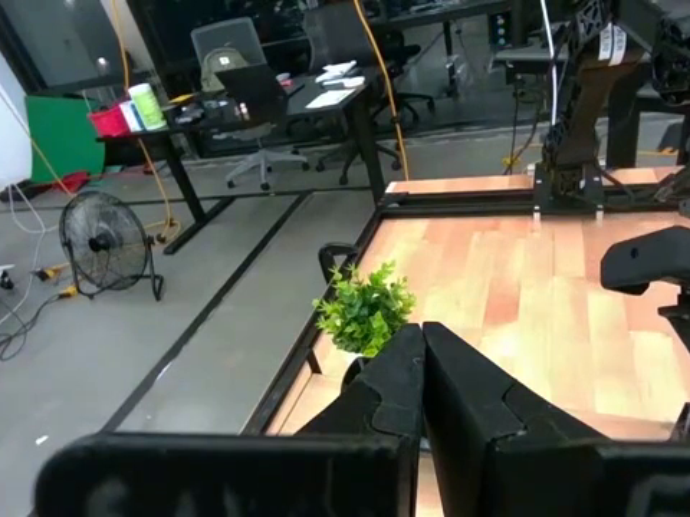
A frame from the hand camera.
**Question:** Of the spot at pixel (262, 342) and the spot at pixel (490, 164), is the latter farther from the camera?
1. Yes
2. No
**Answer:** 1

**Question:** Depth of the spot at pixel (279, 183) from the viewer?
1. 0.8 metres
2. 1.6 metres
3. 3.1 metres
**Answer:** 3

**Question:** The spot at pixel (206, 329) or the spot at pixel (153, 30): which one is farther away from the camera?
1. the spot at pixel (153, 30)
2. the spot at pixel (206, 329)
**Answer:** 1

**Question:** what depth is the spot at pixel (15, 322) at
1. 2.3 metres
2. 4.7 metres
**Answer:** 1

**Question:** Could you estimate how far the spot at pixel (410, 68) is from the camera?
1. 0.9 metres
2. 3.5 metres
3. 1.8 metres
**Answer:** 2

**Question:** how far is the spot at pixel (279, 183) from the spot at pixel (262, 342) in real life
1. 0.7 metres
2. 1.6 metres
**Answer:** 2

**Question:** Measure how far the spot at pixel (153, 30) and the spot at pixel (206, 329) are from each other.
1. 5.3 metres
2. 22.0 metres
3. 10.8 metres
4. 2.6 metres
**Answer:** 4

